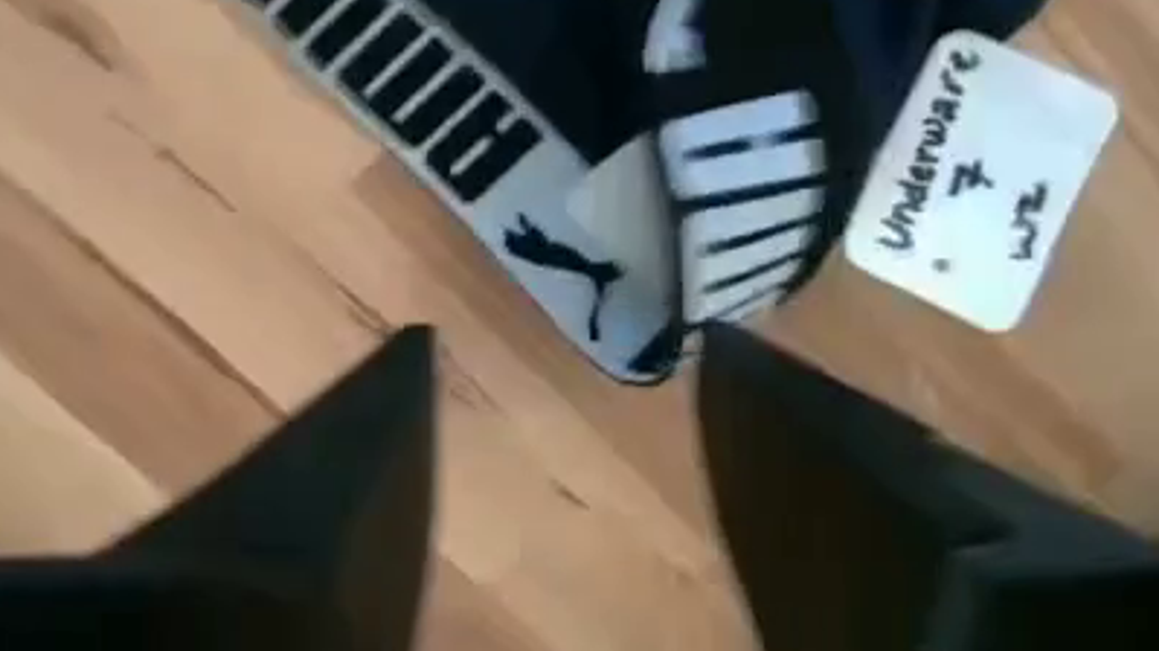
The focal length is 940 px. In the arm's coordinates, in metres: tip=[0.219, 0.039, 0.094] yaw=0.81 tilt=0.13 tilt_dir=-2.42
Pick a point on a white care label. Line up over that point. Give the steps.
White care label: at (1000, 132)
Where the gripper would land: (591, 132)
Gap right in the image ≈ 0.079 m
Gap up in the image ≈ 0.007 m
Image right, in the arm's axes = (cos(yaw), sin(yaw)) = (cos(0.81), sin(0.81)) = (0.689, 0.724)
Image up, in the arm's axes = (-sin(yaw), cos(yaw)) = (-0.724, 0.689)
Move = gap right · image right + gap up · image up = 0.079 · (0.689, 0.724) + 0.007 · (-0.724, 0.689) = (0.049, 0.062) m
New position = tip + move = (0.219, 0.039) + (0.049, 0.062) = (0.268, 0.101) m
Distance to move = √(0.049² + 0.062²) = 0.079 m
Lined up to begin with (within 0.02 m)? 0.079 ≥ 0.02, so no
